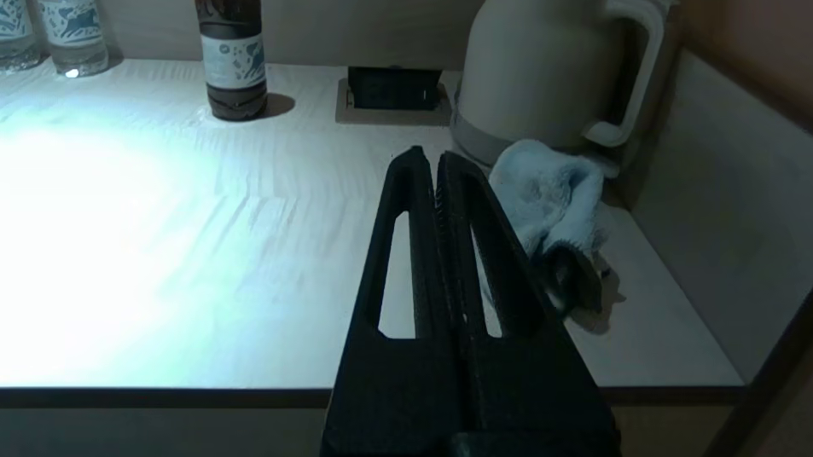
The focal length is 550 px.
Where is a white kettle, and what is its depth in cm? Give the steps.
Pixel: (546, 38)
Edge pixels: (468, 48), (655, 92)
Size in pixels = √((655 − 468)² + (92 − 48)²) = 192 px
Actual size ≈ 16.9 cm
Distance = focal length × actual size ÷ size in pixels = 550 × 16.9 ÷ 192 = 48.4 cm
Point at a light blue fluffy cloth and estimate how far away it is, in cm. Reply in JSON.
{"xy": [546, 181], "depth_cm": 38.8}
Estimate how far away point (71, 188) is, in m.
0.477
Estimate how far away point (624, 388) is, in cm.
34.0
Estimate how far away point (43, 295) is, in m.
0.372
